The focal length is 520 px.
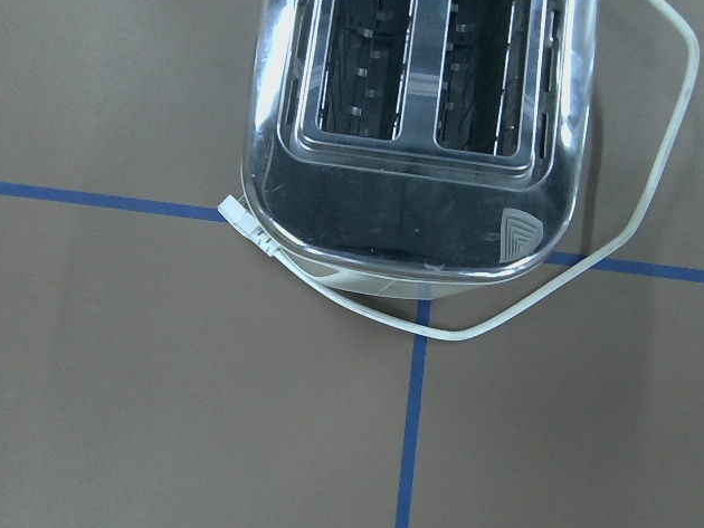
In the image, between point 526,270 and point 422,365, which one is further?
point 422,365

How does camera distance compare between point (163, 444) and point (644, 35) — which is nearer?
point (163, 444)

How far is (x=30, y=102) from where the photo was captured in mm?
421

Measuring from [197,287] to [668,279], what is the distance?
0.371 meters

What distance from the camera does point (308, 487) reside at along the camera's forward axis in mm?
389

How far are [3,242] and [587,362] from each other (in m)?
0.466

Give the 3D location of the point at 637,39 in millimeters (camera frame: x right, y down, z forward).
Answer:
(238, -188, 432)

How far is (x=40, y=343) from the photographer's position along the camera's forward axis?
399mm

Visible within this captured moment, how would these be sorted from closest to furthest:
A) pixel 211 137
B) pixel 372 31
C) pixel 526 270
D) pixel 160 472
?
pixel 526 270, pixel 372 31, pixel 160 472, pixel 211 137

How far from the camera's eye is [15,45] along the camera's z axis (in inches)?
16.81

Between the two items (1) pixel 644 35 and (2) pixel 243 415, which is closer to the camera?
(2) pixel 243 415

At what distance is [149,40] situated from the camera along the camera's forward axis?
42.8 cm

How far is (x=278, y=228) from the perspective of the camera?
22.7cm

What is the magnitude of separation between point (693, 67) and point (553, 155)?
291 millimetres

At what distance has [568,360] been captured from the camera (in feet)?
1.318

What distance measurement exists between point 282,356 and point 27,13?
356mm

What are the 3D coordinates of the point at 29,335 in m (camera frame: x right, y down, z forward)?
(-0.250, 0.055, 0.400)

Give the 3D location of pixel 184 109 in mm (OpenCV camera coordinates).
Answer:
(-136, -125, 422)

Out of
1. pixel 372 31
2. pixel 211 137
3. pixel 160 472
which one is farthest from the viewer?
pixel 211 137

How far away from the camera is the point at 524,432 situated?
1.296 ft

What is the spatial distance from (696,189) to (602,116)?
9.5cm

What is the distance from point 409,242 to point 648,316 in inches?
11.08

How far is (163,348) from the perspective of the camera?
399mm
